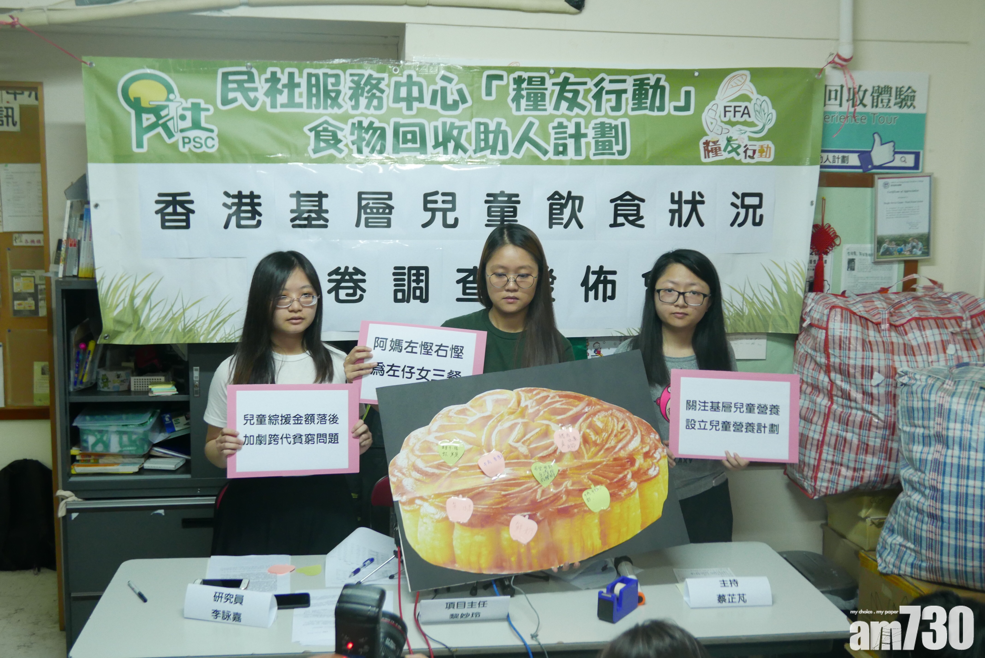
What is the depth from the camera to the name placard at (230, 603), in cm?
245.0
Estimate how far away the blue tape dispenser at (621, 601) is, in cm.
250.7
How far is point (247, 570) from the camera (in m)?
2.683
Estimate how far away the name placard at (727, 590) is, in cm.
259.7
